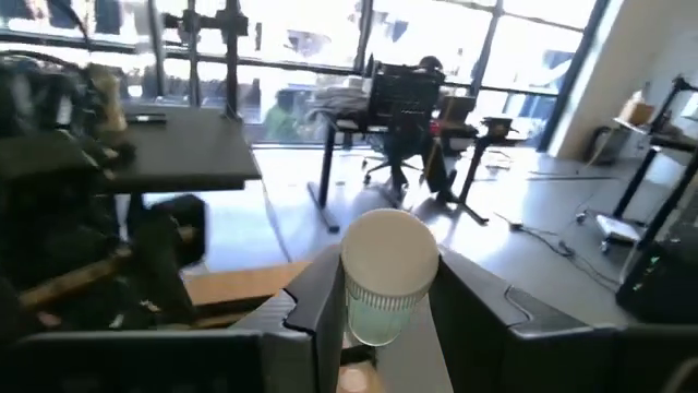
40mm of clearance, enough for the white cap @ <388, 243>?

Yes.

